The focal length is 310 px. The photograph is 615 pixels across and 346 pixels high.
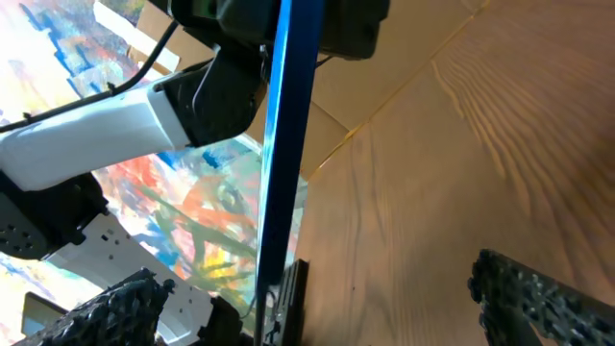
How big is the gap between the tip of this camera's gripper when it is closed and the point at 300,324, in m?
0.479

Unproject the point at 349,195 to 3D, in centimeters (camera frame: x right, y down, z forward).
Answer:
(9.3, 5.0, 65.1)

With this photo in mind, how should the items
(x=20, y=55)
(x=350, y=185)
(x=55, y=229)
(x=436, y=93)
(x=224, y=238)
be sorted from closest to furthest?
1. (x=55, y=229)
2. (x=436, y=93)
3. (x=350, y=185)
4. (x=20, y=55)
5. (x=224, y=238)

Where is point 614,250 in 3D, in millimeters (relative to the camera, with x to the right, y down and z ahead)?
(230, 59, 230)

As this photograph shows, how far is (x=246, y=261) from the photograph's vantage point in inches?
48.99

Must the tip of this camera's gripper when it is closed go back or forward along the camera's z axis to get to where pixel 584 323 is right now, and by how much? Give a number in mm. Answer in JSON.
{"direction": "back", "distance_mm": 39}

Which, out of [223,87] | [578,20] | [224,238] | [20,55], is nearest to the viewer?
[223,87]

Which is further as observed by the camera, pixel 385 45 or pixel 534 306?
pixel 385 45

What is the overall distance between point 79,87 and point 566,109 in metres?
1.105

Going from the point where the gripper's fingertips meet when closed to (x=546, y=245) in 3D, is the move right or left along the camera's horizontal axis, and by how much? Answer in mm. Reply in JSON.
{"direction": "right", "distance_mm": 212}

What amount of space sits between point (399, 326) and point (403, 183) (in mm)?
231

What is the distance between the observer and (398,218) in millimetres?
468

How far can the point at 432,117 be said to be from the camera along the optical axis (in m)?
0.554

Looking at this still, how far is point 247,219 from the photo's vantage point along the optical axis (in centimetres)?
111.3

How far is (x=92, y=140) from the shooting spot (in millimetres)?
255

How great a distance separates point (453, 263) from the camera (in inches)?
13.41

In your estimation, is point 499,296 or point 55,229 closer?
point 499,296

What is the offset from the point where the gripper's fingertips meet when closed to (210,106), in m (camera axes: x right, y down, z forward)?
(-0.070, -0.084, 0.139)

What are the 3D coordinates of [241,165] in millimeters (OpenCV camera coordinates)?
(-197, -18, 983)

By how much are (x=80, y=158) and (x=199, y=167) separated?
2.503 feet

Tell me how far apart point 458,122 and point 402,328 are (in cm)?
31.3

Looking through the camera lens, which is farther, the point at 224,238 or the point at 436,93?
the point at 224,238

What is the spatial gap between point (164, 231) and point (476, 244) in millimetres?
1158

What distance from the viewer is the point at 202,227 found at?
1174 mm

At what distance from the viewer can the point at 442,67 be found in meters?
0.635

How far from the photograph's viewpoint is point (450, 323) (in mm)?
303

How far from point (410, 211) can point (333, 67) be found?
44.9 cm
